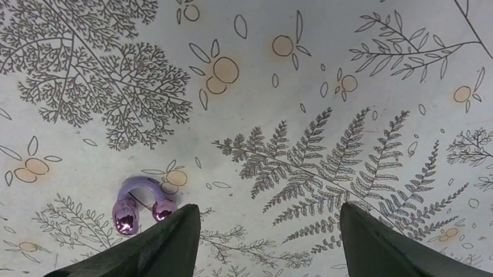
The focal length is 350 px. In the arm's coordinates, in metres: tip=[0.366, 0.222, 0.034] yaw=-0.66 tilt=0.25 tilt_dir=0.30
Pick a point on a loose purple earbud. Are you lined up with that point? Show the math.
Loose purple earbud: at (126, 217)
Going straight down, the gripper lands at: (261, 168)
Offset right in the image ≈ -0.066 m
Offset up in the image ≈ -0.012 m
Image right, in the arm's axes = (cos(yaw), sin(yaw)) = (cos(-0.66), sin(-0.66)) = (0.790, -0.613)
Image up, in the arm's axes = (-sin(yaw), cos(yaw)) = (0.613, 0.790)
Move = offset right · image right + offset up · image up = -0.066 · (0.790, -0.613) + (-0.012) · (0.613, 0.790) = (-0.059, 0.031) m
Goal = tip + move = (0.366, 0.222) + (-0.059, 0.031) = (0.307, 0.253) m
Distance to move = √((-0.059)² + 0.031²) = 0.067 m
Lined up (within 0.02 m)? 0.067 ≥ 0.02, so no
